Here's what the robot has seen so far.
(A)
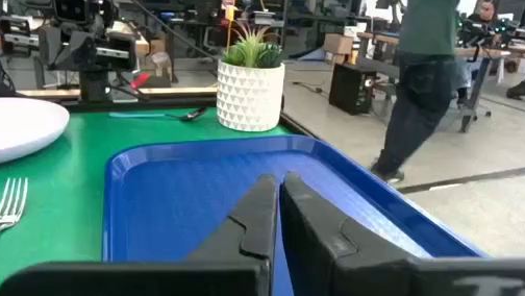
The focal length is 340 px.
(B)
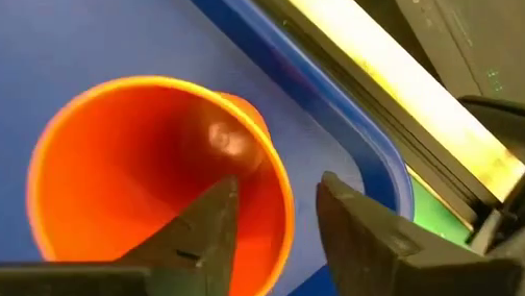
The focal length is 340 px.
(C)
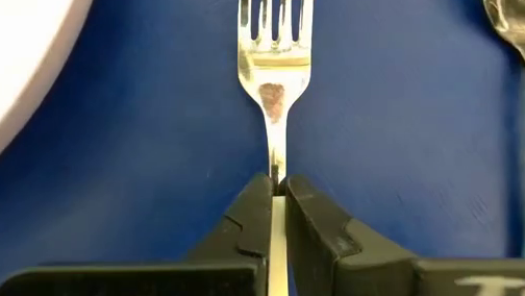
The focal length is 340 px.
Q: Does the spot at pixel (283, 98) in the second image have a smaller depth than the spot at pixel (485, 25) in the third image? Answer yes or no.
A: No.
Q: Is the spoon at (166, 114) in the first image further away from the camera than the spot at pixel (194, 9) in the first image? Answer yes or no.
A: No.
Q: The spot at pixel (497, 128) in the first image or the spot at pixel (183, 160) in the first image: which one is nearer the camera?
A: The spot at pixel (183, 160) in the first image.
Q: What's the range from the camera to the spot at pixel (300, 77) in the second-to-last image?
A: 0.17 metres.
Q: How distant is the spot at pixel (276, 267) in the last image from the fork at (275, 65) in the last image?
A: 0.06 metres.
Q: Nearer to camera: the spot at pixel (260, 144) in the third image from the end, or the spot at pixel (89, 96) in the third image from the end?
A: The spot at pixel (260, 144) in the third image from the end.
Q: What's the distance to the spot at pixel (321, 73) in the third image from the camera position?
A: 0.11 metres.
